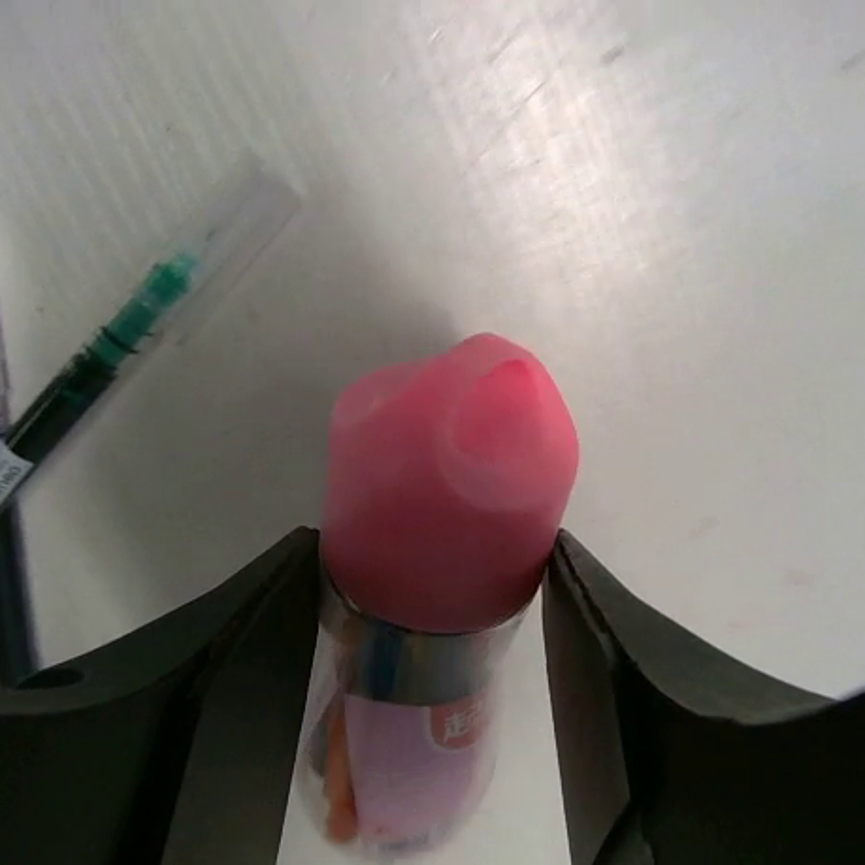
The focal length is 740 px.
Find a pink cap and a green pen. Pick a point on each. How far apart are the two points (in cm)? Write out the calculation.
Pink cap: at (453, 447), depth ≈ 11.5 cm
Green pen: at (251, 206), depth ≈ 16.1 cm
Gap in the image plane ≈ 7.0 cm
Depth gap = 16.1 - 11.5 = 4.6 cm
Straight-line distance = √(gap in the image plane² + depth gap²) = √(7.0² + 4.6²) = 8.4 cm
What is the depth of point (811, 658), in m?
0.22
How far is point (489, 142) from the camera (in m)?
0.16
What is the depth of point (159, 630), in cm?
9.2
